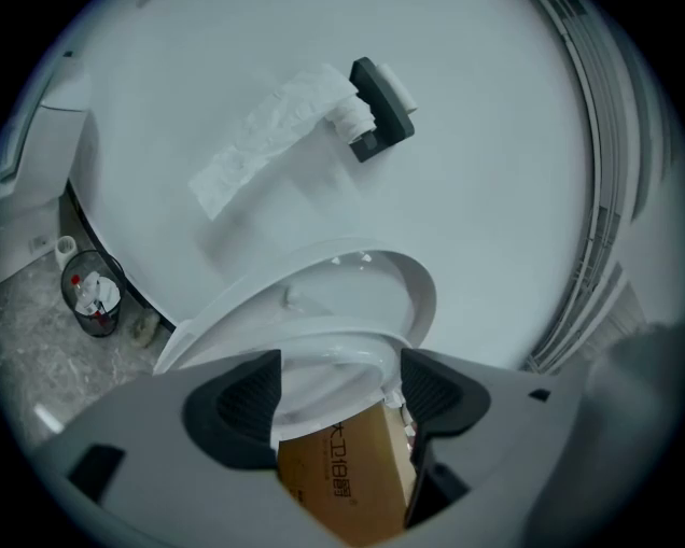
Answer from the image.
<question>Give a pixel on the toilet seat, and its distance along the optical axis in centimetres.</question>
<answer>(x=331, y=370), 31cm</answer>
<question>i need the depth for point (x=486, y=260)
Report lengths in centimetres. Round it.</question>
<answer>48cm.</answer>
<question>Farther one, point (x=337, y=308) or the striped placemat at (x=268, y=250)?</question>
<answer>I can't answer that: there isn't a striped placemat in the photo.</answer>
